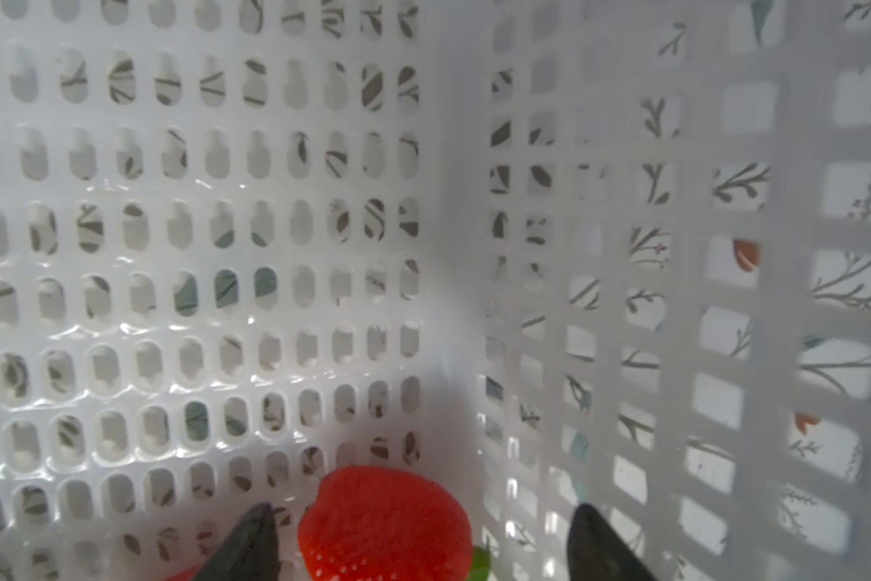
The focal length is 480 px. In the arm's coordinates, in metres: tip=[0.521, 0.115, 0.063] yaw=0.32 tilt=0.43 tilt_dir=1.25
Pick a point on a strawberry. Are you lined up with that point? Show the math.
Strawberry: at (385, 563)
Spot straight below the gripper: (393, 432)
Offset right in the image ≈ -0.007 m
Offset up in the image ≈ -0.019 m
Image right, in the arm's axes = (cos(yaw), sin(yaw)) = (cos(0.32), sin(0.32)) = (0.949, 0.315)
Image up, in the arm's axes = (-sin(yaw), cos(yaw)) = (-0.315, 0.949)
Move = offset right × image right + offset up × image up = -0.007 × (0.949, 0.315) + (-0.019) × (-0.315, 0.949) = (-0.001, -0.020) m
New position = tip + move = (0.521, 0.115) + (-0.001, -0.020) = (0.520, 0.095) m
Length of the move = √((-0.001)² + (-0.020)²) = 0.02002 m
Lined up (within 0.02 m)? 0.02002 ≥ 0.02, so no
